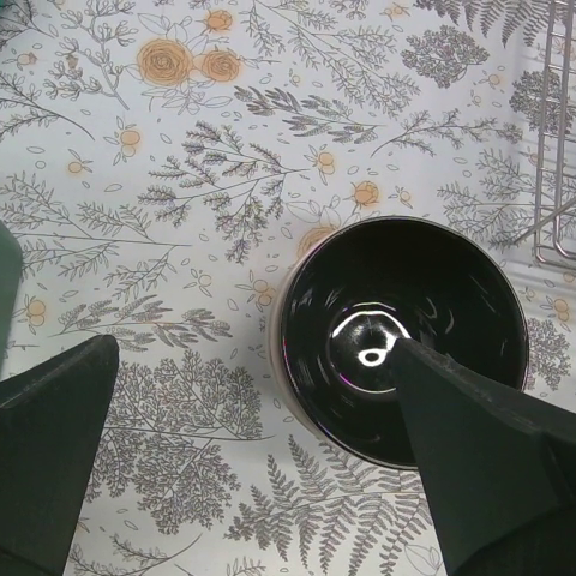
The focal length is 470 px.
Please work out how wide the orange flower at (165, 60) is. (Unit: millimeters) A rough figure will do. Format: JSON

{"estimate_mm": 40}

